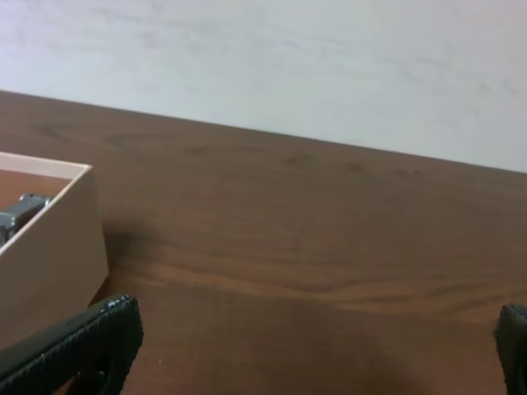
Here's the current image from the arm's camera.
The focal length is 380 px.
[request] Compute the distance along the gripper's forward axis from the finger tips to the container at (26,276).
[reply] About 95mm.
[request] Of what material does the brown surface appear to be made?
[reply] Wood or wood-effect material
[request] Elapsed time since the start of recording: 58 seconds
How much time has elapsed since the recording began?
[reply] 58 seconds
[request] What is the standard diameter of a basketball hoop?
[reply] A standard basketball hoop has an inner diameter of 18 inches, or approximately 46 centimetres.
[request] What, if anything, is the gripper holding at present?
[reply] The gripper does not appear to be holding anything.
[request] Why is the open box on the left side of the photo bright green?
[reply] It is not green; it is beige.
